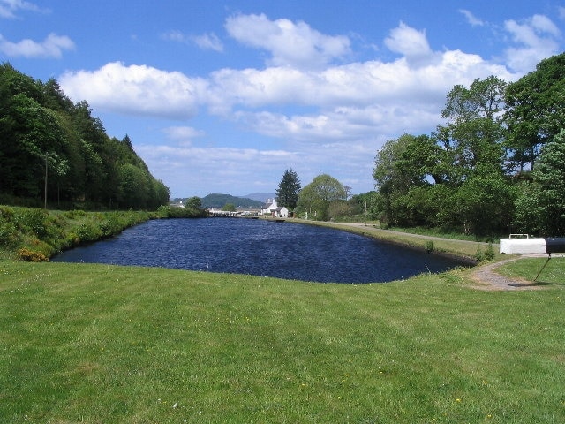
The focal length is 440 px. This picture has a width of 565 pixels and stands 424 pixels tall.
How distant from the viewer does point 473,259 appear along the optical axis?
1484 inches

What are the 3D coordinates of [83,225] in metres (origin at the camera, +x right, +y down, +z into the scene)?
(-21.16, 1.45, 46.62)

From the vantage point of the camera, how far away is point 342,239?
64188 millimetres

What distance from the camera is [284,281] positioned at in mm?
17250

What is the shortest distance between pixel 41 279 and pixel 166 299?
17.3ft

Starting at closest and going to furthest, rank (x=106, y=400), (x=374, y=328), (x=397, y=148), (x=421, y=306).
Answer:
(x=106, y=400) < (x=374, y=328) < (x=421, y=306) < (x=397, y=148)

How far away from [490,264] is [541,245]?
10.4 metres

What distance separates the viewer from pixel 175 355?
24.6 feet

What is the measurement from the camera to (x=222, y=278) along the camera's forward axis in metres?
16.5

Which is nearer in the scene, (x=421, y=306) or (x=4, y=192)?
(x=421, y=306)

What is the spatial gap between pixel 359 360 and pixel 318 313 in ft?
11.8

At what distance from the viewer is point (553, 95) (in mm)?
40469

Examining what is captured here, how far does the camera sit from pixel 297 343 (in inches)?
334

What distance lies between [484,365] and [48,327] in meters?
8.34

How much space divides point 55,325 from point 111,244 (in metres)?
38.8

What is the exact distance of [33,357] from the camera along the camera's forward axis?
735cm

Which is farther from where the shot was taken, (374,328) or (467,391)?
(374,328)

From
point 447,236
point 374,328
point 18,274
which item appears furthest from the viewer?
point 447,236

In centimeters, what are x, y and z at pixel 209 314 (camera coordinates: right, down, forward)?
(-174, 243, 1045)

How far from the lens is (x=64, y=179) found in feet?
212

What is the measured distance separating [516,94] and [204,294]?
160 feet

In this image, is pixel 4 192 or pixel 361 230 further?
pixel 361 230

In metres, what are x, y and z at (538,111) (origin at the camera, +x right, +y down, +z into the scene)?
(26.87, -10.54, 46.12)
